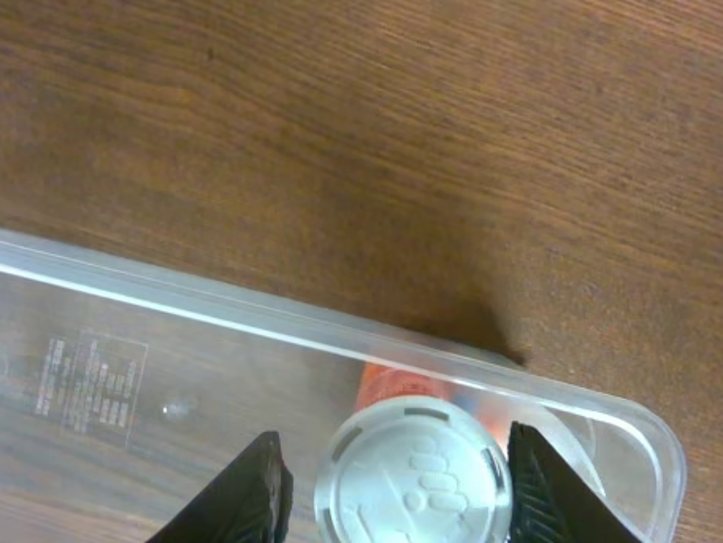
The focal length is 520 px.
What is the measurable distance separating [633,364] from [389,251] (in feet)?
0.40

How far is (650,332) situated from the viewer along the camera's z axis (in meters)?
0.23

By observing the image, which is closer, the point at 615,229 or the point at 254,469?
the point at 254,469

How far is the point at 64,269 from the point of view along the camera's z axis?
148mm

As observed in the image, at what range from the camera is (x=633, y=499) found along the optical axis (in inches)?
9.03

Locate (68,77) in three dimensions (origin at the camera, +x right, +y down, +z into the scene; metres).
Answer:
(-0.127, -0.084, 0.224)

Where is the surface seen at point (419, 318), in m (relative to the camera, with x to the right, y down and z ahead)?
(0.026, 0.021, 0.230)

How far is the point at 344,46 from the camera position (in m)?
0.22

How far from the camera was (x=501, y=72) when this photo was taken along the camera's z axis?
0.22m

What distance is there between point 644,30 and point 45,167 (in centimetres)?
27.0

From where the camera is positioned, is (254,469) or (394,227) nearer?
(254,469)

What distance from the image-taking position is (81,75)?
0.736ft

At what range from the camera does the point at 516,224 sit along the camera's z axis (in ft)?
0.74

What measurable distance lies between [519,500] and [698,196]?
0.671 feet

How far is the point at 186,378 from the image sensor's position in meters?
0.23

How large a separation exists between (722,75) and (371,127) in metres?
0.16

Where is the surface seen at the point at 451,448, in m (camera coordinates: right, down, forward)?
(0.015, 0.030, 0.087)

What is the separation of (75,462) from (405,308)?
16.4cm

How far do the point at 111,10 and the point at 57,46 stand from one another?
0.093 ft

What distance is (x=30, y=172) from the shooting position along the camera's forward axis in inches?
8.92
